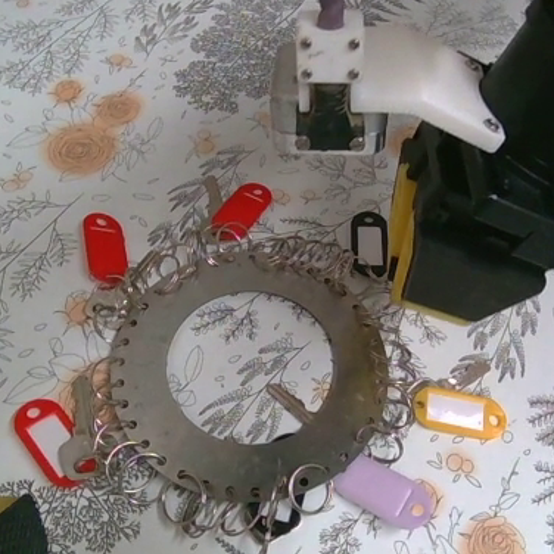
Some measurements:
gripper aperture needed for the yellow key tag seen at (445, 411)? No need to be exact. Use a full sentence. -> The width of the yellow key tag seen at (445, 411) is 2 cm.
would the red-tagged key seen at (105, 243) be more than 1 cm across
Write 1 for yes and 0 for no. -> 1
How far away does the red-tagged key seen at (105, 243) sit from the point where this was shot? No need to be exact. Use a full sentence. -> From the lens, the red-tagged key seen at (105, 243) is about 31 cm away.
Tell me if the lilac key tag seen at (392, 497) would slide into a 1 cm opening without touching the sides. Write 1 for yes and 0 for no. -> 0
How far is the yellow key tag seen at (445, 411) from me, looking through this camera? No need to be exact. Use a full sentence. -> The yellow key tag seen at (445, 411) lies at roughly 29 cm from the camera.
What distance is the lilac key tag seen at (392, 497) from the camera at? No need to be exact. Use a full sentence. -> From the look of it, the lilac key tag seen at (392, 497) is 26 cm from the camera.
